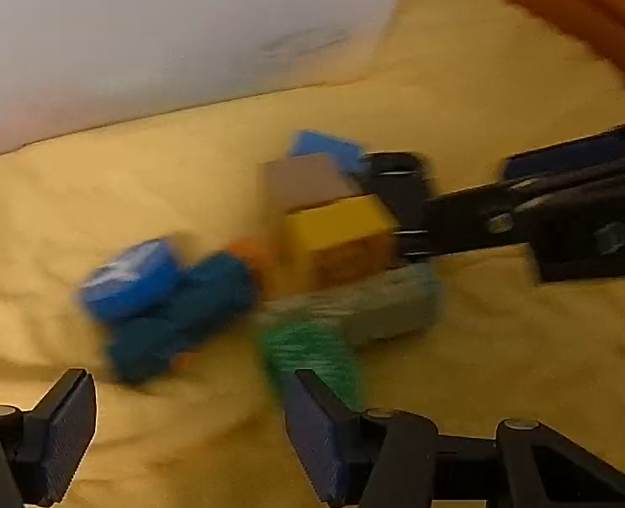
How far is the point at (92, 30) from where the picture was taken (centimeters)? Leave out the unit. 23.7
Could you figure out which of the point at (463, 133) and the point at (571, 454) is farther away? point at (463, 133)
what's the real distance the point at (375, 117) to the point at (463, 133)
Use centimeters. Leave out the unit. 4.7
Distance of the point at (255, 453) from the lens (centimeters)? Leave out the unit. 18.7
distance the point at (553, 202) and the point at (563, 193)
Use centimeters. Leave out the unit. 0.5
